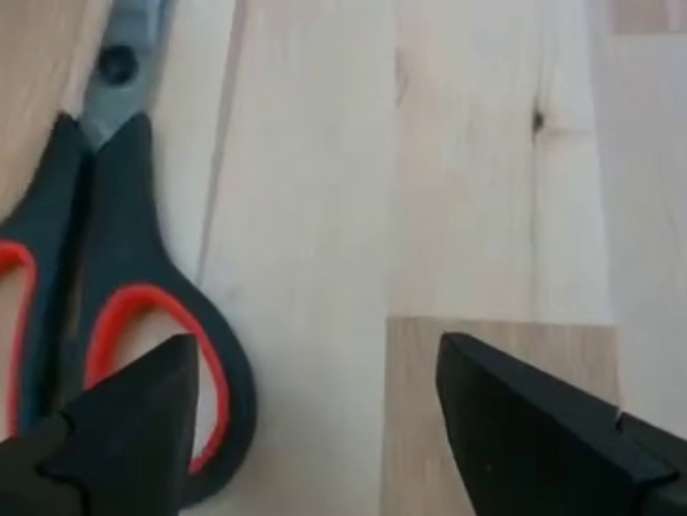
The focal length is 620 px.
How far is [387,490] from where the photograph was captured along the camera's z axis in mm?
123

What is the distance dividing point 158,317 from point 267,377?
0.095 ft

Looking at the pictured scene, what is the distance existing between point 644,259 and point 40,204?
138 mm

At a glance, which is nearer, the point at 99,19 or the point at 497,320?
the point at 497,320

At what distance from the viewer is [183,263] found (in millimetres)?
141

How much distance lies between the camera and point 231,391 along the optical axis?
0.424ft

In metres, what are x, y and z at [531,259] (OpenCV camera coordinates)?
(0.040, 0.000, 0.139)

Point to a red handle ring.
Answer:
(105, 332)

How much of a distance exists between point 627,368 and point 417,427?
1.70 inches

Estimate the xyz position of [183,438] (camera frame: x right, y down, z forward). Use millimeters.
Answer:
(-24, 27, 91)

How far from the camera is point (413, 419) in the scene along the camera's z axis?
128 millimetres

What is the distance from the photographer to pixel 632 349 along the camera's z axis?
13.2 centimetres

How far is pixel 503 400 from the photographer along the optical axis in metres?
0.09

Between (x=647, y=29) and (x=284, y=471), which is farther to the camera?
(x=647, y=29)

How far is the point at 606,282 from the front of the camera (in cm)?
13.7

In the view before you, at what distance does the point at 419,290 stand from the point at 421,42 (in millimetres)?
66

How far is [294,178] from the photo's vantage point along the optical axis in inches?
5.83

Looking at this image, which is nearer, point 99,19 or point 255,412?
point 255,412
